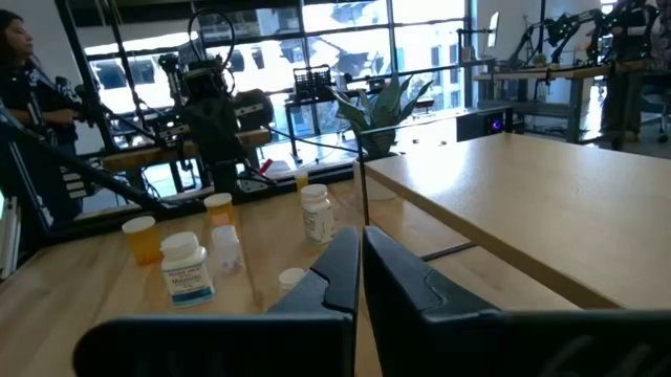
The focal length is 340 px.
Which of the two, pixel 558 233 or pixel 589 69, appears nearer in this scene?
pixel 558 233

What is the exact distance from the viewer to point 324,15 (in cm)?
332.4

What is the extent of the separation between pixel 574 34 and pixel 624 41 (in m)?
0.323

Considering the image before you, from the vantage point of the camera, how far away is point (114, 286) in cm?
47.9

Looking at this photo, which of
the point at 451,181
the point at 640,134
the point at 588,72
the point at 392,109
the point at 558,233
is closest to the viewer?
the point at 558,233

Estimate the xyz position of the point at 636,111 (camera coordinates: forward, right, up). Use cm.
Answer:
(266.8, 235.1, 62.3)

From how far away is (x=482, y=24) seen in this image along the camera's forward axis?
337.9cm

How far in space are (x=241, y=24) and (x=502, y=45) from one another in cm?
240.4

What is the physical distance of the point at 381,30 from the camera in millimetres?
3455

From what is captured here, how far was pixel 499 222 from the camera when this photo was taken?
21.0 cm

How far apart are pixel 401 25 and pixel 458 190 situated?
3.663m

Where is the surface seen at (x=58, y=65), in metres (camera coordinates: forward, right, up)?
(2.587, -2.126, 0.956)

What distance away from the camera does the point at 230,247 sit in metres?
0.468

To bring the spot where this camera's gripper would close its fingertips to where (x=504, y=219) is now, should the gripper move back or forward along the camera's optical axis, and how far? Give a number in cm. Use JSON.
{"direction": "forward", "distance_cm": 10.4}

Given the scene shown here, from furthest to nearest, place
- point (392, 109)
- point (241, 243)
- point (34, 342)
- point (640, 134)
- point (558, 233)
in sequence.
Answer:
point (640, 134), point (392, 109), point (241, 243), point (34, 342), point (558, 233)

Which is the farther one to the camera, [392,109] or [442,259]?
[392,109]

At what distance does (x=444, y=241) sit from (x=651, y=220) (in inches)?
11.58

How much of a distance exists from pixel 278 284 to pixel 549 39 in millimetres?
3167

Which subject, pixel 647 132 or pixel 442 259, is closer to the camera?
pixel 442 259

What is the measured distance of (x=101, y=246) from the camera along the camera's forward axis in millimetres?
619

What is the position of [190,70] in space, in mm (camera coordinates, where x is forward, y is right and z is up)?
(561, -241, 197)

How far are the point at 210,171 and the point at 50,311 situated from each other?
35.4 centimetres

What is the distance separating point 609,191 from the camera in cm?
23.1

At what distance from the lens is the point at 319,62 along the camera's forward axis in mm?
3407

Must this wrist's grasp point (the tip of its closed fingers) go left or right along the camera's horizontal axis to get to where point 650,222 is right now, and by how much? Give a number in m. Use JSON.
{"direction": "right", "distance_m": 0.162}

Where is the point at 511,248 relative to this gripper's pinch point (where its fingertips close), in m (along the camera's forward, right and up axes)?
(0.076, 0.083, -0.013)

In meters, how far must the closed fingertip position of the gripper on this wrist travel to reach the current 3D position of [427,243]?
0.390
